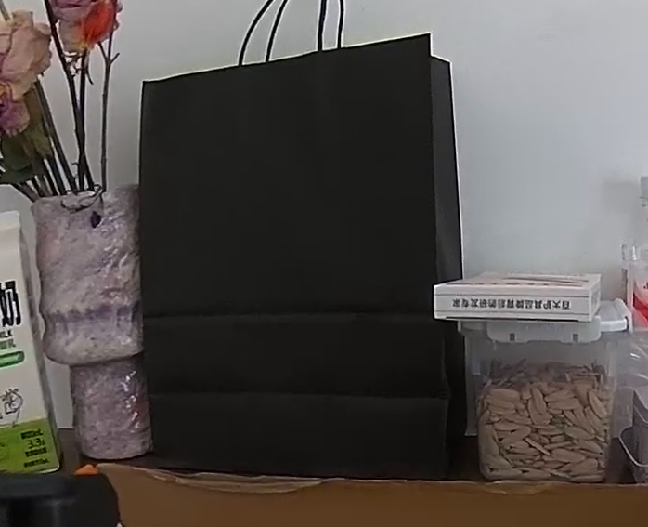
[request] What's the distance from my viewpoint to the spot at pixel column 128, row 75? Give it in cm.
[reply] Estimated at 68.4 cm.
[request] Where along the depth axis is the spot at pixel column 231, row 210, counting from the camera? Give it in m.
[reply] 0.541 m, roughly.
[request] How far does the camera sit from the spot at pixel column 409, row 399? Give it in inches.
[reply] The depth is 19.5 in.
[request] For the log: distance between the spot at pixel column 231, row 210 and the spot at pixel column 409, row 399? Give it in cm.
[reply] About 20.1 cm.
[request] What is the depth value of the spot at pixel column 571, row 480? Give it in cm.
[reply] I'd estimate 45.8 cm.
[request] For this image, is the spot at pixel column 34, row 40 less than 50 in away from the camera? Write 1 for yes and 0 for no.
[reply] 1
